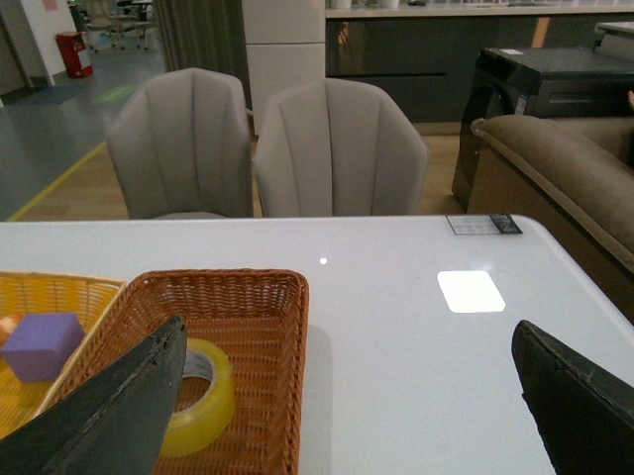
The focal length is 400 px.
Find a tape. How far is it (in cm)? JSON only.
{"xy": [203, 401], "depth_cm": 37.5}
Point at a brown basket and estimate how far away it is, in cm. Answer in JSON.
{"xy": [249, 298], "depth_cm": 53.7}
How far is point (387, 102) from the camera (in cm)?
103.6
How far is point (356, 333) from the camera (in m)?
0.546
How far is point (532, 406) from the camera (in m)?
0.092
